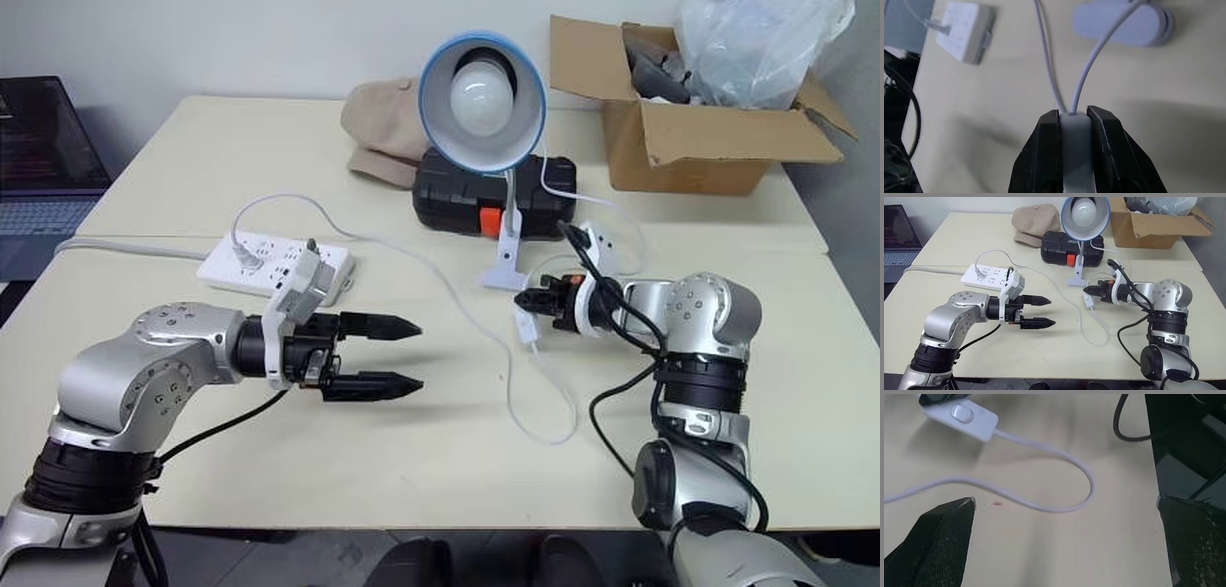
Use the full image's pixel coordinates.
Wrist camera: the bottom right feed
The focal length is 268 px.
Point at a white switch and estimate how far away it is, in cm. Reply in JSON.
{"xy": [961, 418], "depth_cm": 21.1}
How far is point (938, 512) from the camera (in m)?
0.079
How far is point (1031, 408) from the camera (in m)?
0.332
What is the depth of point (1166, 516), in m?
0.097
